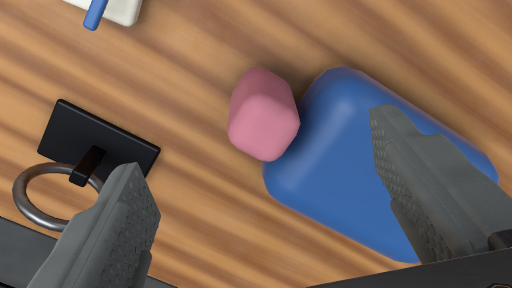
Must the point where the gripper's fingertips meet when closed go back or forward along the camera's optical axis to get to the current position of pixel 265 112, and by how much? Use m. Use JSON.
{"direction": "forward", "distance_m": 0.125}

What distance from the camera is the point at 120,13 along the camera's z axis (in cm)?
31.6

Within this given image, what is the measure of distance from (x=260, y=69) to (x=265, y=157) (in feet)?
0.294

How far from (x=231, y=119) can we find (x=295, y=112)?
49mm

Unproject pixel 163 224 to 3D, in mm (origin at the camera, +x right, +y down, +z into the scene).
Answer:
(-108, 94, 446)

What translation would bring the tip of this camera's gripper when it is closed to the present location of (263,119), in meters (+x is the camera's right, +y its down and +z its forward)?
(0.005, -0.026, 0.126)

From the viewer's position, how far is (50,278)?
0.098m

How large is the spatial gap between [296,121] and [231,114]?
0.174 feet

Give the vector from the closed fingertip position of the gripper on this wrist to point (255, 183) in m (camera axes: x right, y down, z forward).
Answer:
(-0.001, 0.035, 0.269)

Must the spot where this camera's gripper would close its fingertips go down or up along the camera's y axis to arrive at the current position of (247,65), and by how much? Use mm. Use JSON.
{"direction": "up", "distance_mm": 83}

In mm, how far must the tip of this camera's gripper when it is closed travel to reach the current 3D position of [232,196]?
282

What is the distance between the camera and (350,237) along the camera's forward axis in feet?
1.218

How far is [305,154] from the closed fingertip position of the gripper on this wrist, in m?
0.171

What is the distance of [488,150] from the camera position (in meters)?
0.408

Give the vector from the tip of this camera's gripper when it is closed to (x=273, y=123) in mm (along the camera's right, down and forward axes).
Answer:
(12, -24, 127)

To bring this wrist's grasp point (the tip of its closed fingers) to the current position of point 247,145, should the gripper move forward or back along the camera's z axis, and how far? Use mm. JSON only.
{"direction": "forward", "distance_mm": 136}

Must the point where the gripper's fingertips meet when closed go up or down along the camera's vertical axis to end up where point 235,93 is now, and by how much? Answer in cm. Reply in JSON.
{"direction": "up", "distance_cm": 5.3}

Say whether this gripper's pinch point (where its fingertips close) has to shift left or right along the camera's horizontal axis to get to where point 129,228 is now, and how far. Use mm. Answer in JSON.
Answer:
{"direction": "left", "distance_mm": 44}

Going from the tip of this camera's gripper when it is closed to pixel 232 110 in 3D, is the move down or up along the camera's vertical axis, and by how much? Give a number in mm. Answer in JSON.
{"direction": "up", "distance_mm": 36}

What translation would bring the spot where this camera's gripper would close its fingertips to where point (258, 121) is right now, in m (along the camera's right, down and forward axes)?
(0.001, -0.025, 0.126)
